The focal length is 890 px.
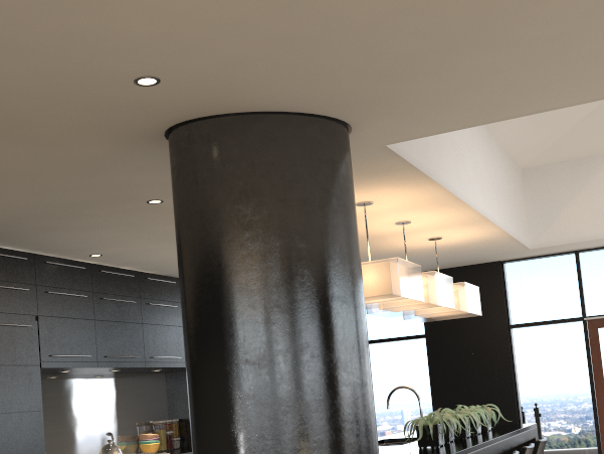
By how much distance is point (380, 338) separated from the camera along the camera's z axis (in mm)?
10100

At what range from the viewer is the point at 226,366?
3.80m

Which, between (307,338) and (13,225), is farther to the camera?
(13,225)

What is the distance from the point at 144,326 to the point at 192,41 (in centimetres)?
509

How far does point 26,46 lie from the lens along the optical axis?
122 inches

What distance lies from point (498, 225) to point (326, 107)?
3843 millimetres

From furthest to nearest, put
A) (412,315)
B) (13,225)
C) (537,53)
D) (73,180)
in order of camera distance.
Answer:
(412,315), (13,225), (73,180), (537,53)

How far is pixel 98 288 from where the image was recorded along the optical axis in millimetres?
7396

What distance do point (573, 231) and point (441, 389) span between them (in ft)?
7.17

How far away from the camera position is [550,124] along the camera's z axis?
8141 millimetres

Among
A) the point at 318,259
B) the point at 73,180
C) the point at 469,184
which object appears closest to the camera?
the point at 318,259

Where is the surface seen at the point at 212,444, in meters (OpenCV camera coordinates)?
(-0.39, 0.94, 3.77)

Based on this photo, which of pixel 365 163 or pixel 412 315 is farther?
pixel 412 315

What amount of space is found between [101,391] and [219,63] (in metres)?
5.57

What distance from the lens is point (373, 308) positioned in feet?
20.5

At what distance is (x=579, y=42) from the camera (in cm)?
361

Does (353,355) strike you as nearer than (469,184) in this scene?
Yes

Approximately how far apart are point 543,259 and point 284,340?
627 centimetres

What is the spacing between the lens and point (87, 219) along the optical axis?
580 cm

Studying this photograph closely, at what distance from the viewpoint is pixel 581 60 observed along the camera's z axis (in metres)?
3.81

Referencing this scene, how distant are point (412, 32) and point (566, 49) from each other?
0.72 meters

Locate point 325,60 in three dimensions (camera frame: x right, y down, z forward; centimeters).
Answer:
(9, -63, 351)

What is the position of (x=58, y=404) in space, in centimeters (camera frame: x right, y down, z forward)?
(-217, 157, 769)
